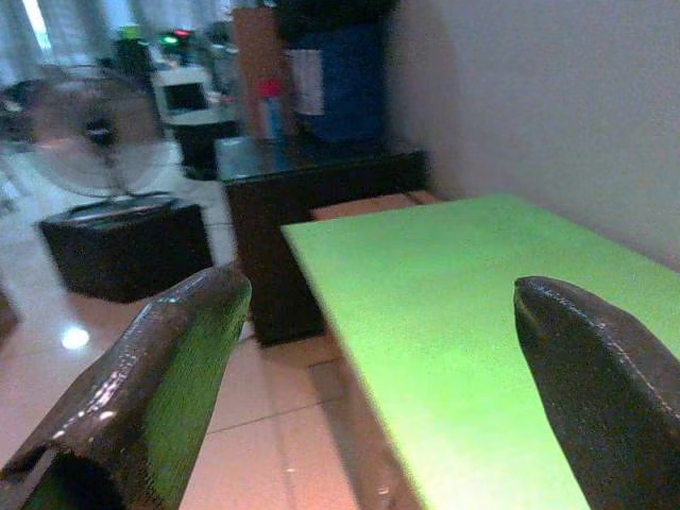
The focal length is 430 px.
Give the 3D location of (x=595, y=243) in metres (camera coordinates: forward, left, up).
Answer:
(0.618, -0.364, 0.018)

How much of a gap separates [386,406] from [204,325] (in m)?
0.33

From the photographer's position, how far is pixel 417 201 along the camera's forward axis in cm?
103.1

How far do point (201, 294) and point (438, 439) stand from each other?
315 millimetres

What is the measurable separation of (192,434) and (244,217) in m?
0.96

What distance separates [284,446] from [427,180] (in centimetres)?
72.6

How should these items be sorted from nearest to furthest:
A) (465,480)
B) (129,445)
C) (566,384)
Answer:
(129,445) < (566,384) < (465,480)

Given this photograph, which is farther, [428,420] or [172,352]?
[428,420]

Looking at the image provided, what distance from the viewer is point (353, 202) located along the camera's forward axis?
105.8 cm

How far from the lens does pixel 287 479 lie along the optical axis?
882 mm

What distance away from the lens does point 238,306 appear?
0.10m

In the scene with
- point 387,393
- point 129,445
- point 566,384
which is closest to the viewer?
point 129,445

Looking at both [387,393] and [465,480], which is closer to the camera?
[465,480]

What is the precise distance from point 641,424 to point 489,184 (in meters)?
0.87

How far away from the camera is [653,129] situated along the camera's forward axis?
0.55m

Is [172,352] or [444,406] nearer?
[172,352]

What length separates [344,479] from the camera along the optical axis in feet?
2.89

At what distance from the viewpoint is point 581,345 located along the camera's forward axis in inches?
3.06

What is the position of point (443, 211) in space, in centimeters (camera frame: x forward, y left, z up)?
(77.5, -18.0, 8.0)

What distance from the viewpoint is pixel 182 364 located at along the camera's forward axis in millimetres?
71

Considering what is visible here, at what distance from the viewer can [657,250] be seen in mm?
575

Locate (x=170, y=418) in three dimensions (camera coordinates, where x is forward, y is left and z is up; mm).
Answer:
(69, 28, -26)

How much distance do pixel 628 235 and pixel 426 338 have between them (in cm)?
37.7
